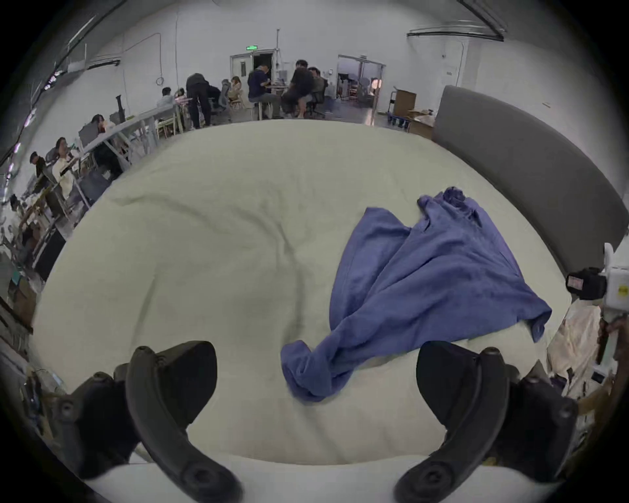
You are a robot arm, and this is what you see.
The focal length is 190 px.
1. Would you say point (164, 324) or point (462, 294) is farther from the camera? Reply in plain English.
Point (462, 294) is farther.
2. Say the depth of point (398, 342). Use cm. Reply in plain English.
About 19.4 cm from the camera.
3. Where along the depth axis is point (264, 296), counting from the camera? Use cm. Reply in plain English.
It's roughly 23.2 cm from the lens.
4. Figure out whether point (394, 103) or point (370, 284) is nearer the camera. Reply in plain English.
Point (370, 284), it seems.
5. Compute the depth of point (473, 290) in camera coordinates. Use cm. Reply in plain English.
The depth is 24.2 cm.
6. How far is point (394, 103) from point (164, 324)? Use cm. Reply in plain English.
About 622.7 cm, straight-line.
